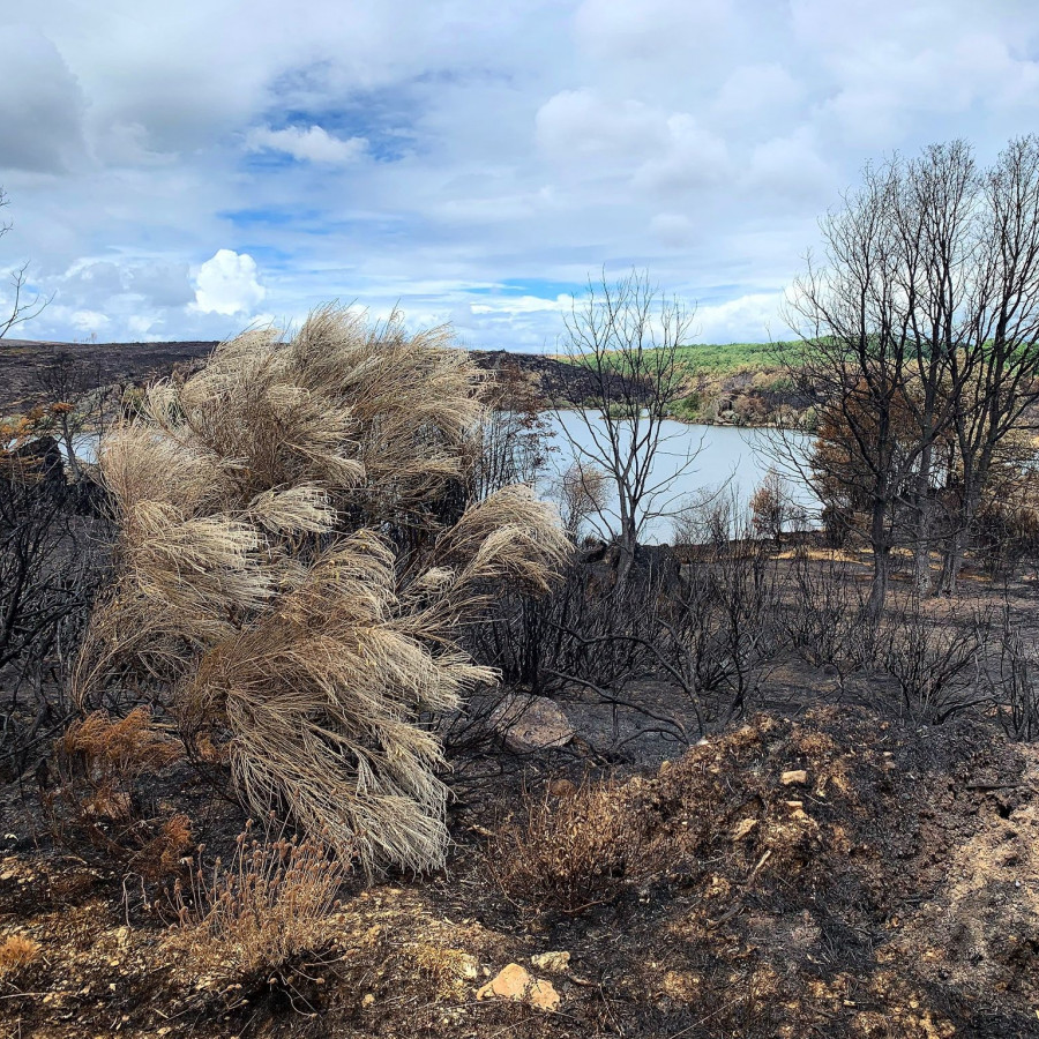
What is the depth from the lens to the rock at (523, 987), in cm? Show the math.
Edge pixels: (478, 990), (559, 1004)
True size across the view: about 29.1 cm
Size in the image = sqrt((559 - 478)^2 + (1004 - 990)^2) = 82 px
Focal length: about 780 px
Depth = focal length * true size / size in the image = 780 * 29.1 / 82 = 276.8 cm
